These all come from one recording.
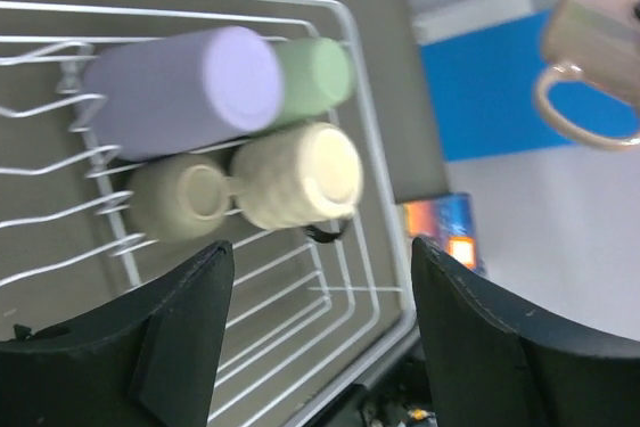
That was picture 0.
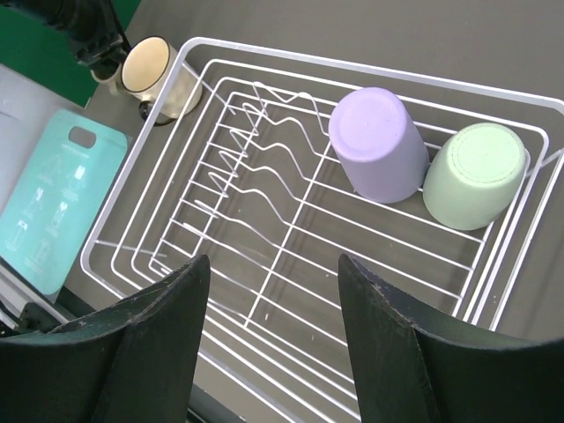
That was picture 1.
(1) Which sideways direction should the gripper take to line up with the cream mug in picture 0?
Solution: Right.
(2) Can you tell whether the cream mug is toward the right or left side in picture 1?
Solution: Left.
